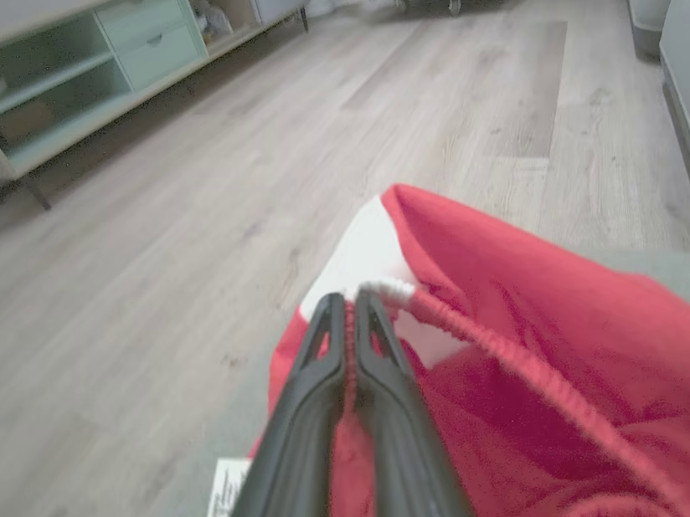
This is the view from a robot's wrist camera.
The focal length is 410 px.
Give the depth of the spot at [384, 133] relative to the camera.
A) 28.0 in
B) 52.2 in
B) 52.2 in
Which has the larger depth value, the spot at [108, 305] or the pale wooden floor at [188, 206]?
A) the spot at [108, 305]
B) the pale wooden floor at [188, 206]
B) the pale wooden floor at [188, 206]
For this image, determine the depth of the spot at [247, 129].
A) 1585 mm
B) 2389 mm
A) 1585 mm
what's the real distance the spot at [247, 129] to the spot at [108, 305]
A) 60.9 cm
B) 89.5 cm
B) 89.5 cm
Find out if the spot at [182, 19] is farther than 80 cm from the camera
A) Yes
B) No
A) Yes
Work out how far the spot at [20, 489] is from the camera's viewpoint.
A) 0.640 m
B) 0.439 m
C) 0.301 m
A) 0.640 m
